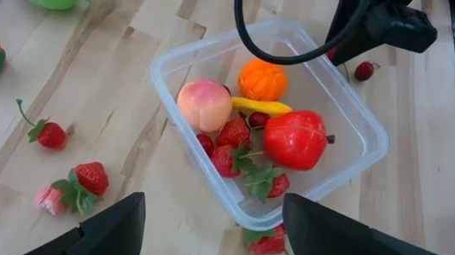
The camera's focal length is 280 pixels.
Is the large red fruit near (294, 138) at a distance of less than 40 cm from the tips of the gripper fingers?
yes
